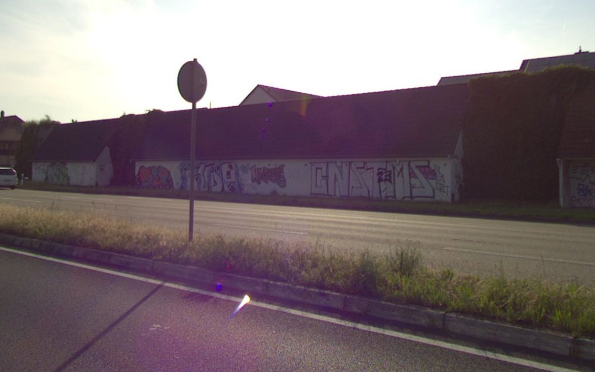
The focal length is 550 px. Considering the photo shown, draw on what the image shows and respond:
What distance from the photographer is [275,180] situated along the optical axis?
36.4 m

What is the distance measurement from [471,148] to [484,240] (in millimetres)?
19582

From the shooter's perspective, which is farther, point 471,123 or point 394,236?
point 471,123

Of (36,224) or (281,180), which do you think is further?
(281,180)

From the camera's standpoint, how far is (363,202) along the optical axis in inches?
1094

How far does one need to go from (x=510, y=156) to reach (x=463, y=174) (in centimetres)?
252

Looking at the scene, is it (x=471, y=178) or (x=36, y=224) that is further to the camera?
(x=471, y=178)

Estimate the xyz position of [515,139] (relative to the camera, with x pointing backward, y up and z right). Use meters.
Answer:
(-29.73, 2.40, 11.30)

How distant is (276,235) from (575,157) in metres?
19.1

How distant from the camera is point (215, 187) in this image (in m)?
39.7

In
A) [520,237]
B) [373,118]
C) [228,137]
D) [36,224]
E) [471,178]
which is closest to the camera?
[36,224]

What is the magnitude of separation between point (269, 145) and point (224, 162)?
3.93m

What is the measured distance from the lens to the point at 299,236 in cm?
1208

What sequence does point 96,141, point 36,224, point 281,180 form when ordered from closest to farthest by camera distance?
1. point 36,224
2. point 281,180
3. point 96,141

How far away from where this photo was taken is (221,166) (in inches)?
1544

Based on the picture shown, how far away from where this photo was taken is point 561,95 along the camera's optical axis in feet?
92.5

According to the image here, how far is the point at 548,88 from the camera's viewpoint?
94.7ft

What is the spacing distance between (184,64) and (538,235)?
1008 centimetres

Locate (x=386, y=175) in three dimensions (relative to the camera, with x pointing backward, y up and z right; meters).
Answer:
(-31.62, 0.59, 4.93)

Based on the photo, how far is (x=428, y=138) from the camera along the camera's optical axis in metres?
30.6

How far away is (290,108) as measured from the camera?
1519 inches

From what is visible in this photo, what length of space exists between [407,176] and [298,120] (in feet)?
31.2

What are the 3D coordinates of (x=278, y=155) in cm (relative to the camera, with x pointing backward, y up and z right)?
(-3600, 196, -130)
